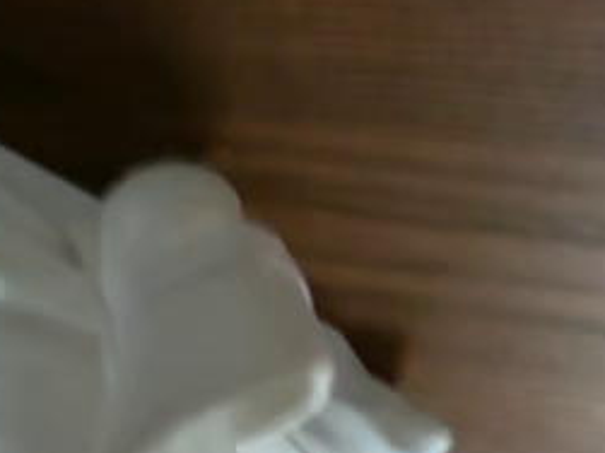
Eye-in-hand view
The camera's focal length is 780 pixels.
Input: Please report the distance between the lens and pixel 319,275. Measure in centimetres.
Output: about 17.0cm
Input: What's the as-the-crow-flies distance from pixel 319,275 to pixel 295,377? Measure in centimetres.
Output: about 4.3cm
Input: What depth would a depth sensor at the camera report for pixel 280,196? Measure in centimetres.
Output: about 16.3cm
Input: ok so pixel 155,44 and pixel 295,377, which one is further away from the camera in this shot
Output: pixel 155,44
